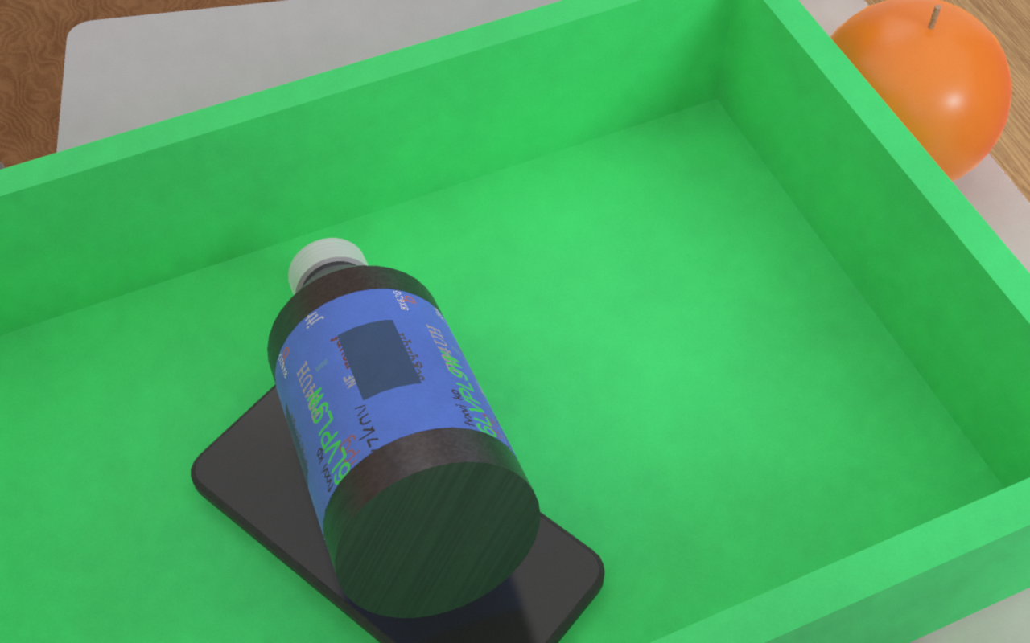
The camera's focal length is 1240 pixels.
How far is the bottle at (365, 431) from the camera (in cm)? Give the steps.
Physical size ≈ 6.0 cm
Edge pixels: (298, 454), (483, 392)
Size in pixels = √((483 − 298)² + (454 − 392)²) = 195 px
Depth = focal length × physical size / size in pixels = 1240 × 6.0 / 195 = 38.2 cm
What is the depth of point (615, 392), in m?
0.469
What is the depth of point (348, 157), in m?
0.489
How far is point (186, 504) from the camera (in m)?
0.444
